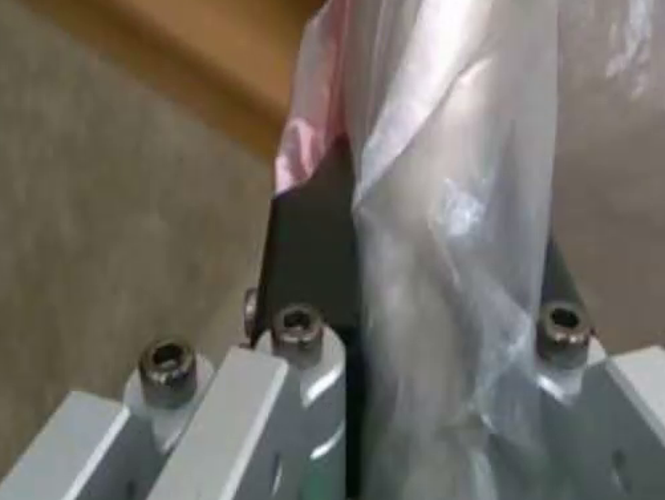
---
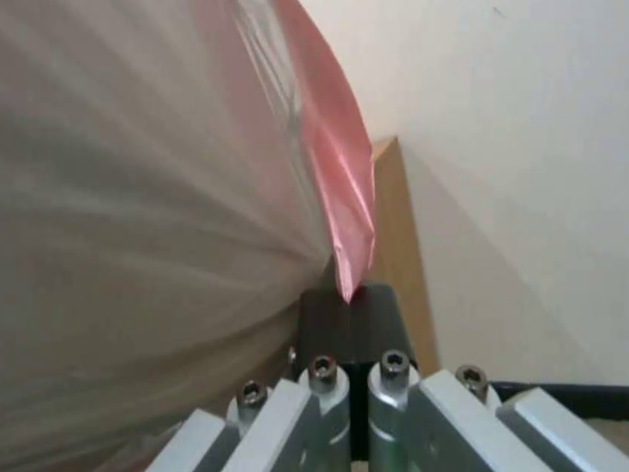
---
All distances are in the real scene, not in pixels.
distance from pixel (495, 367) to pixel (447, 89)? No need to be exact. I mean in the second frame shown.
42 cm
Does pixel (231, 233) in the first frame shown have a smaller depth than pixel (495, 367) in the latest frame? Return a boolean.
true
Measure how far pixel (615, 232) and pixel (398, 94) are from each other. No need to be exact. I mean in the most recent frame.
38 cm
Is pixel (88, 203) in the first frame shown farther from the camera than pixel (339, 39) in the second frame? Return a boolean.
false
